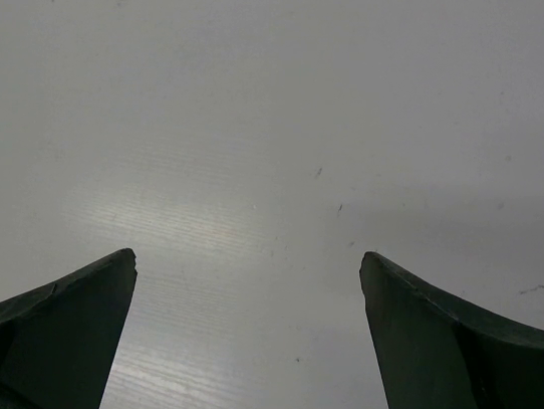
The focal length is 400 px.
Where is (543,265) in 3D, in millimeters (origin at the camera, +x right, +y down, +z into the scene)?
(200, 45, 293)

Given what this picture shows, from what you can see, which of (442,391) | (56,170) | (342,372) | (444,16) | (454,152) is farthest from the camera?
(56,170)

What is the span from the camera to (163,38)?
1.275 feet

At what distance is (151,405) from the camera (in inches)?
12.33

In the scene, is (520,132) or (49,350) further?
(520,132)

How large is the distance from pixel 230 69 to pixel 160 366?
0.881 ft

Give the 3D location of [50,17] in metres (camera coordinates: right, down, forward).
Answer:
(-0.239, -0.201, 0.418)

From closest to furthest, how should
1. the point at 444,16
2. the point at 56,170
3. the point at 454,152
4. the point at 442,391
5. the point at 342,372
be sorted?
the point at 442,391 → the point at 342,372 → the point at 454,152 → the point at 444,16 → the point at 56,170

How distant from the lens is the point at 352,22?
0.360 meters

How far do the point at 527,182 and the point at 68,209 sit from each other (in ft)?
1.288

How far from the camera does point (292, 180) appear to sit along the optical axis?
0.336 metres

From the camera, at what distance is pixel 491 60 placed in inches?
13.11

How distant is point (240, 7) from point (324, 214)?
21.9 cm

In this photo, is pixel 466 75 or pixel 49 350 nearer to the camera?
pixel 49 350

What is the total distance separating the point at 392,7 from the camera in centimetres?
35.7

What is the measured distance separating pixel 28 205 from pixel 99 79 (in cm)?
14.1

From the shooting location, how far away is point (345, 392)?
0.965ft

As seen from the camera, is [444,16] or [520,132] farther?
[444,16]

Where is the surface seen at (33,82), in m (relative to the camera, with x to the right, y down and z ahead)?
(-0.248, -0.126, 0.402)

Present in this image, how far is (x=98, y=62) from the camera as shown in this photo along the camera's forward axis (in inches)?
15.54

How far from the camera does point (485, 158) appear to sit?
316mm

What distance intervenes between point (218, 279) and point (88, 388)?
0.716ft

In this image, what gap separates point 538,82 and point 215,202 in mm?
282
